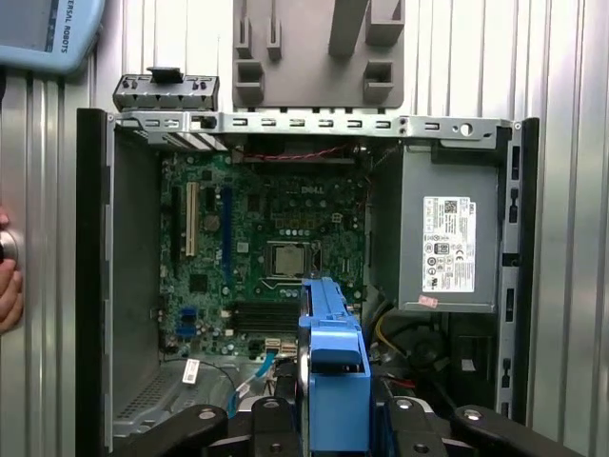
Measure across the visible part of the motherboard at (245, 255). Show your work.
Physical size ≈ 24.2 cm
Endpoints: (161, 253), (364, 258)
Size in pixels = √((364 − 161)² + (258 − 253)²) = 203 px
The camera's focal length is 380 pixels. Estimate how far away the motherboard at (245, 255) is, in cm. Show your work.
Depth = focal length × physical size / size in pixels = 380 × 24.2 / 203 = 45.3 cm
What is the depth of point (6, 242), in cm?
46.3
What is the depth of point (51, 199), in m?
0.468
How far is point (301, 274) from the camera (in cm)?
44.3
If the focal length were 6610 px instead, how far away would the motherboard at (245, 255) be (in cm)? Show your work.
Depth = focal length × physical size / size in pixels = 6610 × 24.2 / 203 = 788.0 cm
